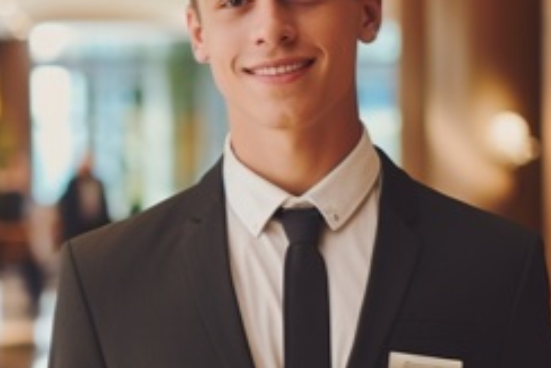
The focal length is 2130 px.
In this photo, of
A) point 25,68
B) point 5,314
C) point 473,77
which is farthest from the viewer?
point 25,68

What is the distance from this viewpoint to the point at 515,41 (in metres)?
18.2

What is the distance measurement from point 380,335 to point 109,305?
27 cm

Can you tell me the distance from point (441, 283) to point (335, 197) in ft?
0.41

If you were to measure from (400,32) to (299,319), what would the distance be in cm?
2282

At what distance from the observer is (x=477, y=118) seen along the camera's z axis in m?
17.9

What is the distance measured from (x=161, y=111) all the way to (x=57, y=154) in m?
2.62

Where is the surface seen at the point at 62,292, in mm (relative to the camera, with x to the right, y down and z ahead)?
(-208, 106, 2075)

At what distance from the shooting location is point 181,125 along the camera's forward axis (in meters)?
49.0

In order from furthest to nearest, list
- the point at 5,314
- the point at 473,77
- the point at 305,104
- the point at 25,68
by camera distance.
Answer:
the point at 25,68
the point at 5,314
the point at 473,77
the point at 305,104

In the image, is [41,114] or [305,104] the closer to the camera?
[305,104]

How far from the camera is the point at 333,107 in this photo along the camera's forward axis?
6.41 ft

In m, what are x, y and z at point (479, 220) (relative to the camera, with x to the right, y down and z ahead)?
(0.19, 0.03, 2.03)

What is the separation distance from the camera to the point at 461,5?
1804cm

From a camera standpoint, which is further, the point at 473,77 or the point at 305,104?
the point at 473,77

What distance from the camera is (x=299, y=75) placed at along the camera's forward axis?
1.92 meters

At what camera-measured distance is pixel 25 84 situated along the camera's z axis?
149 feet

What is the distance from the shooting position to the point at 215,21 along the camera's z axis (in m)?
1.97

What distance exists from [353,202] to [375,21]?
0.19 metres

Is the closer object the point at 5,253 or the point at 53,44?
the point at 5,253

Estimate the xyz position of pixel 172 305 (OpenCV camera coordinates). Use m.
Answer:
(-0.09, 0.11, 1.97)

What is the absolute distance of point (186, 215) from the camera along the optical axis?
2028 mm

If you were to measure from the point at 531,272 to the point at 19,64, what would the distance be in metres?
44.0
